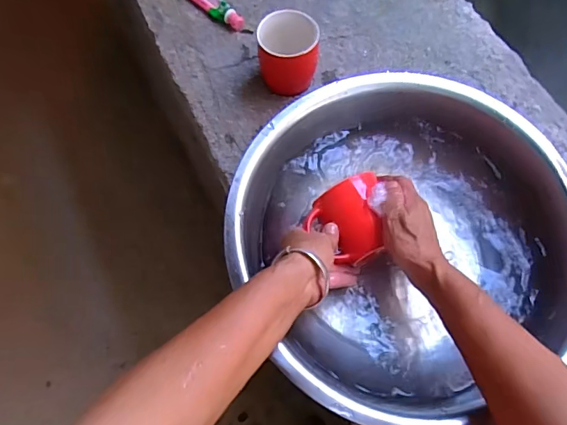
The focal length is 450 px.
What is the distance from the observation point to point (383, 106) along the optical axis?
51.9cm

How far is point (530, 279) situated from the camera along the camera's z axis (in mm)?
464

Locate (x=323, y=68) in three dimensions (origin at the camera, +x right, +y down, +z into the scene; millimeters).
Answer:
(58, -206, 637)

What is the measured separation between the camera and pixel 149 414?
274 millimetres

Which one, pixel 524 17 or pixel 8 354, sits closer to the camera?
pixel 8 354

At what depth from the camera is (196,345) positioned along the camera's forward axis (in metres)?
0.317

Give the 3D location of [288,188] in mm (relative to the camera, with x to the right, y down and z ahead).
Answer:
(6, -28, 506)

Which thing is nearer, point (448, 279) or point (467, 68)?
point (448, 279)

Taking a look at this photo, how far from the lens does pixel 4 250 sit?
1453mm

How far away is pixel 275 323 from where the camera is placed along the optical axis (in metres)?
0.361

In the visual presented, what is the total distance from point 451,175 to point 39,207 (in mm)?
1439

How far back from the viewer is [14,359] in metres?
1.368

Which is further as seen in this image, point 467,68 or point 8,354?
point 8,354

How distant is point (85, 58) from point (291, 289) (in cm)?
188.0

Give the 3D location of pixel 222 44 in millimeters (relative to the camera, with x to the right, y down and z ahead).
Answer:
(-90, -248, 668)

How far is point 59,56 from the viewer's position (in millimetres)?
1921

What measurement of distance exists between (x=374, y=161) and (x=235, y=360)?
0.297 meters

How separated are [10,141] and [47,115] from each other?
0.547ft

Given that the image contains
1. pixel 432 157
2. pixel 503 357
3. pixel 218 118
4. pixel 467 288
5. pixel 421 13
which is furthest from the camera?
pixel 421 13

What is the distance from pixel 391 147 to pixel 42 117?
5.142 feet

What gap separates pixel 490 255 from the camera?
489 millimetres

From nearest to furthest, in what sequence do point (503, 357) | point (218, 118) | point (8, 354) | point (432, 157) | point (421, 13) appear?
point (503, 357) < point (432, 157) < point (218, 118) < point (421, 13) < point (8, 354)

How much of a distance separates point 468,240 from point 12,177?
1559 millimetres
